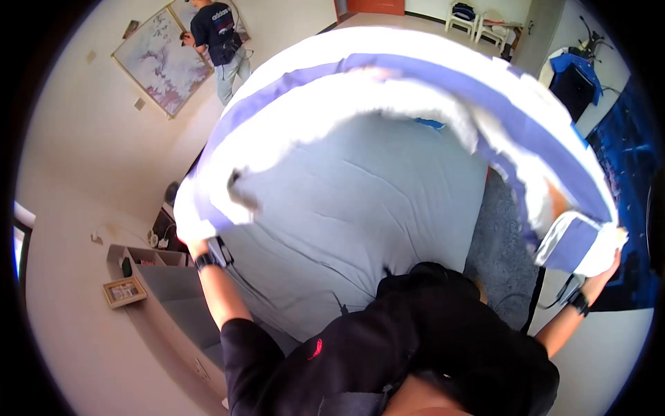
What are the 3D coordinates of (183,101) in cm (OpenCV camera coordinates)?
(-142.3, -111.1, 131.1)

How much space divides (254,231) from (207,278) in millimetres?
763

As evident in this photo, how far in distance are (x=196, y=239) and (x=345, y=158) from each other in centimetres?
86.9

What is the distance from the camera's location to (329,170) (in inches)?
43.59

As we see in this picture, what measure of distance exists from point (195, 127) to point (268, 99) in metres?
1.68

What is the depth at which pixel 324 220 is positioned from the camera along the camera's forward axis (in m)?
1.07

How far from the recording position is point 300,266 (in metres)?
1.00

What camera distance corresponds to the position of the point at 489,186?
1.30 meters

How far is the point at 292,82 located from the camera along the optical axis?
35.8 cm

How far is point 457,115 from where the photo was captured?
26.1 centimetres

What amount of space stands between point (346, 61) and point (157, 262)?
1310mm

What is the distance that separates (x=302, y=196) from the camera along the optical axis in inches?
43.91

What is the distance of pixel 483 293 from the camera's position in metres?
0.92

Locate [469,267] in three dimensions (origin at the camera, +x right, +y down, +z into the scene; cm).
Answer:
(90.9, 31.2, 127.2)

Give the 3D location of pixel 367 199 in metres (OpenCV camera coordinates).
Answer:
(0.137, -0.119, 1.055)

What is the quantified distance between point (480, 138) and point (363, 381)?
21.48 inches

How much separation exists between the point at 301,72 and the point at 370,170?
0.79 m

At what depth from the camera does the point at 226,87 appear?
4.480 feet
